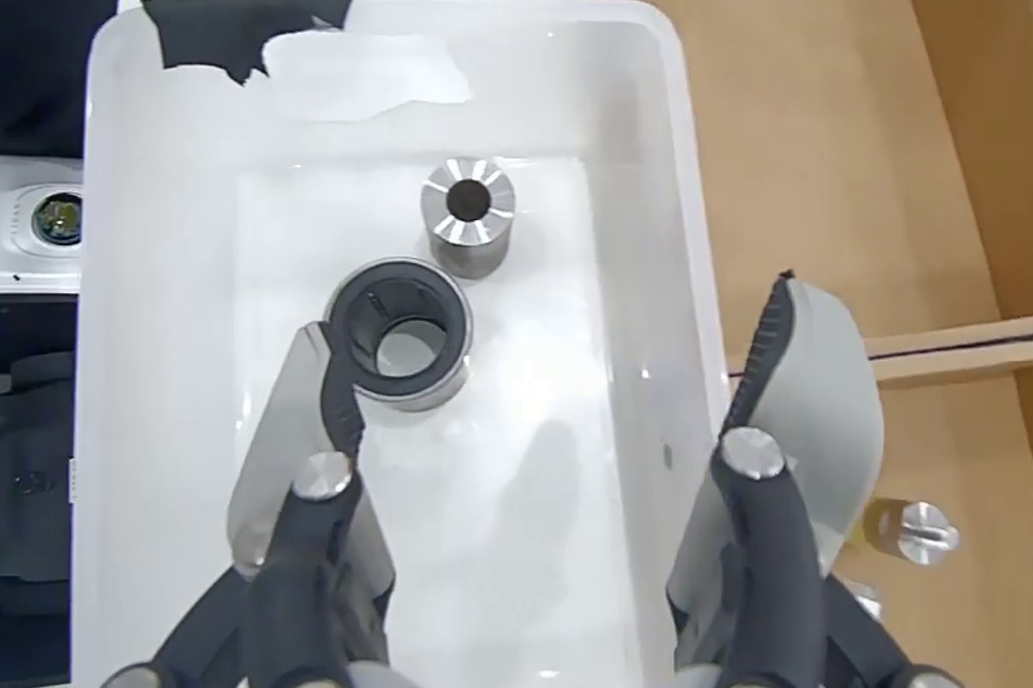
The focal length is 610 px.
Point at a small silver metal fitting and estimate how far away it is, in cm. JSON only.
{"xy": [909, 533], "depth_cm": 23.9}
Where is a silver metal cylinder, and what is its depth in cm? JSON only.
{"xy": [468, 214], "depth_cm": 24.5}
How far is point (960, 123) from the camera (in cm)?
32.9
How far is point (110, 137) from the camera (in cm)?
18.8
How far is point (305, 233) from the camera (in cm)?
28.0
